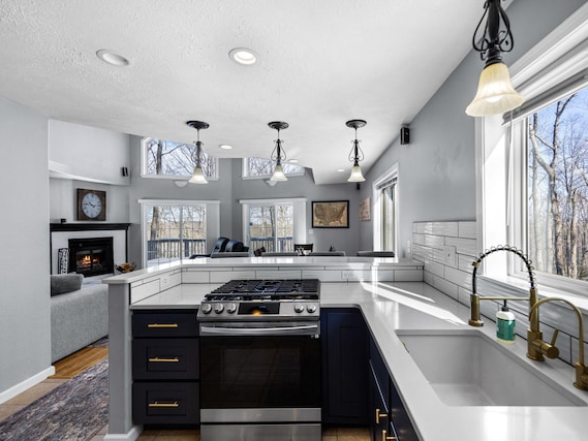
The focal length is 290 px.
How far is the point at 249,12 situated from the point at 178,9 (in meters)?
0.31

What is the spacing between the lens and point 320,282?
2388mm

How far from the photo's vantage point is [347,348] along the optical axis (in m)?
1.78

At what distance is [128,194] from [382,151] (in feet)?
20.7

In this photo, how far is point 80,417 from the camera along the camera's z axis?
2.01m

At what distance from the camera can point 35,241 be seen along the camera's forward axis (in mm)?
2416

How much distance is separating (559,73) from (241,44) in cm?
138

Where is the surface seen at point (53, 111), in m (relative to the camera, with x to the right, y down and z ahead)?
(-2.00, -0.91, 2.37)

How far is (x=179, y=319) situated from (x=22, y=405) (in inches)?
62.1

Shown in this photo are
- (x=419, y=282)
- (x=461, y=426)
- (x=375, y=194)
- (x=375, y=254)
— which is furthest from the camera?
(x=375, y=194)

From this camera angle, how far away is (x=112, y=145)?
6.80m

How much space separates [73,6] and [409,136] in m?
2.52

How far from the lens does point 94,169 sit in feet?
20.6

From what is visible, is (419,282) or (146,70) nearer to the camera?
(146,70)

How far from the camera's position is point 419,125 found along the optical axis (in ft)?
8.24

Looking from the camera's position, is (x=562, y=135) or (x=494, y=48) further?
(x=562, y=135)

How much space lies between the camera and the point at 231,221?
25.7ft

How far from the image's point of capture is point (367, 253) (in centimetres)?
357

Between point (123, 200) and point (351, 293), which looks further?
point (123, 200)

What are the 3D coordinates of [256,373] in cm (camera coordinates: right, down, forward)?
(-22, 89, 171)

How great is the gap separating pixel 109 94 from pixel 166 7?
1.11 meters

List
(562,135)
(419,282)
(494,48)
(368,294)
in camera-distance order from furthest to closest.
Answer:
(419,282)
(368,294)
(562,135)
(494,48)

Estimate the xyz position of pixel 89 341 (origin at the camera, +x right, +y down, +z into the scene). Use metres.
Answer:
(-2.25, 1.33, 3.16)
